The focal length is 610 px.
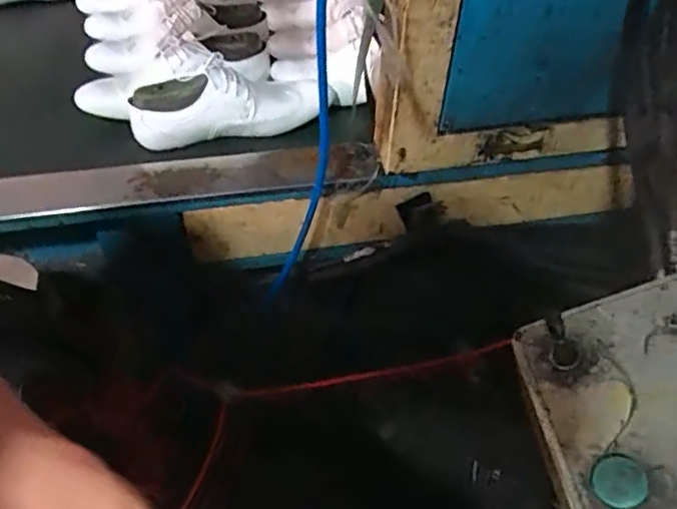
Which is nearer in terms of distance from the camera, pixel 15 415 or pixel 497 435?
pixel 15 415

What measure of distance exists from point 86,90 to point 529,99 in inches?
24.74

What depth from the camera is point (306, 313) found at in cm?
104.2

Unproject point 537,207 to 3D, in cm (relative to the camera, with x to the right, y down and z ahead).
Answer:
(31.3, -7.3, 96.7)

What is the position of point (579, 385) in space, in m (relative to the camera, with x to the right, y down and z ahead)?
(0.225, 0.122, 0.573)

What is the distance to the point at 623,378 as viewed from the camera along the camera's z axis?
563mm

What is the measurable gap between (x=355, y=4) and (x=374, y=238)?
0.39 metres

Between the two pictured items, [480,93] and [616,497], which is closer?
[616,497]

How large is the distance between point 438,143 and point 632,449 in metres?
0.44

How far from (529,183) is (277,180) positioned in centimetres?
38.0

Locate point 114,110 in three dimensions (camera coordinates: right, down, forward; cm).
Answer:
(-31.3, -20.1, 86.0)

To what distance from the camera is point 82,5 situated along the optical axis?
1.08 meters

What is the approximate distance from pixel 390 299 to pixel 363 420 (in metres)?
0.38

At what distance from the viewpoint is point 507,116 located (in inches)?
34.08

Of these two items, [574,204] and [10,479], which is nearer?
[10,479]

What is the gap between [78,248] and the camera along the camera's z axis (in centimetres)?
88.2

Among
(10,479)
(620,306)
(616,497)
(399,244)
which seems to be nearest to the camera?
(10,479)

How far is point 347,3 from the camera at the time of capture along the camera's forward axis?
1.01 metres

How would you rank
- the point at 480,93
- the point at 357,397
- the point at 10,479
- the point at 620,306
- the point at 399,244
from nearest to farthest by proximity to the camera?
1. the point at 10,479
2. the point at 620,306
3. the point at 480,93
4. the point at 399,244
5. the point at 357,397

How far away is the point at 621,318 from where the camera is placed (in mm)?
592

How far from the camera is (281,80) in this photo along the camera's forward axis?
94.4 centimetres

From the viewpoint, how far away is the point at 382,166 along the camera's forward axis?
839mm

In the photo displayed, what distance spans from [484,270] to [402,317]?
172mm
